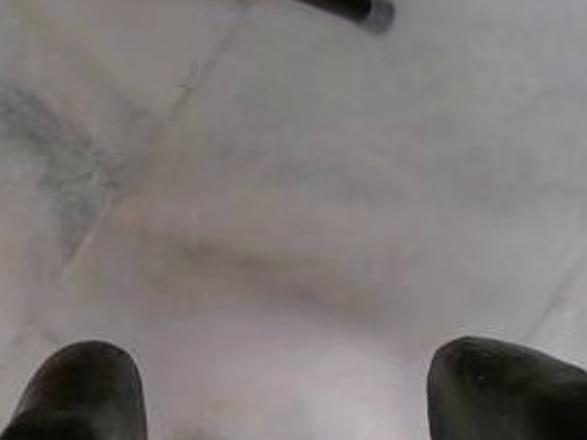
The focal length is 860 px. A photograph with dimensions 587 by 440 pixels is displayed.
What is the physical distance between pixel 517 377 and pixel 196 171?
58.5 cm

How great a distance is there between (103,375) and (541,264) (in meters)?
0.60

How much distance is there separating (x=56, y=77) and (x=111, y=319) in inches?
7.87

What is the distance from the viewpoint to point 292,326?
0.64 metres

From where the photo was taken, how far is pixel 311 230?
0.65 metres

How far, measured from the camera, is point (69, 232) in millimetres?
648

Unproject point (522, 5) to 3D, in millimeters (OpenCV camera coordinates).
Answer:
(172, -163, 697)

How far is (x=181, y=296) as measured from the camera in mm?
639

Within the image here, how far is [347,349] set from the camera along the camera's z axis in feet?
2.08

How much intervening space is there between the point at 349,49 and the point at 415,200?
0.13 m

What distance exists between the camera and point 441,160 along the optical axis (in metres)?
0.67

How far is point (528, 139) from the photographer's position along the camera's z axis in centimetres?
67.1

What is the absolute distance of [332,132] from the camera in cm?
66.8

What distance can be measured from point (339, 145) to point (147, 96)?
0.505 feet

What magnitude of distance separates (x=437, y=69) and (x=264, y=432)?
0.31 meters

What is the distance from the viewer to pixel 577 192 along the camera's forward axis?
662mm

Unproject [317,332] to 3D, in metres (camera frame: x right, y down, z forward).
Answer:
(0.017, 0.084, 0.635)

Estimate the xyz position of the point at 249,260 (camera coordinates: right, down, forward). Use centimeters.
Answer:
(-3.4, 3.1, 64.5)
